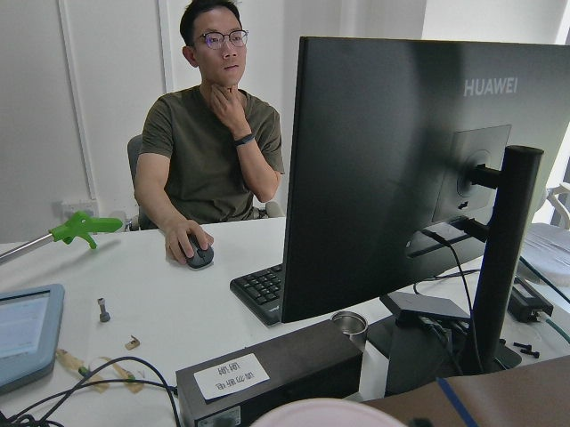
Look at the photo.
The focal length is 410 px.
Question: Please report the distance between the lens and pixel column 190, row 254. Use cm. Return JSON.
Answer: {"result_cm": 84.7}

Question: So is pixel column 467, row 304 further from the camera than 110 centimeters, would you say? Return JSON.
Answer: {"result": false}

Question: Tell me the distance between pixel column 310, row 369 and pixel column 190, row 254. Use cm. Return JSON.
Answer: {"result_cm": 42.0}

